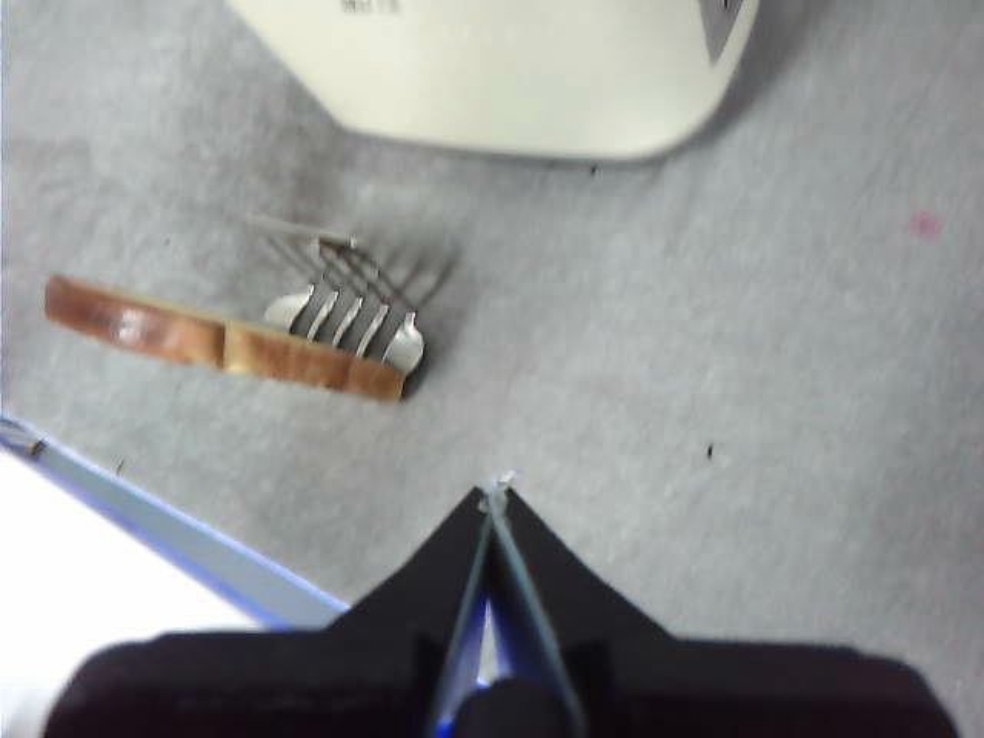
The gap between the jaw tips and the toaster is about 229mm.
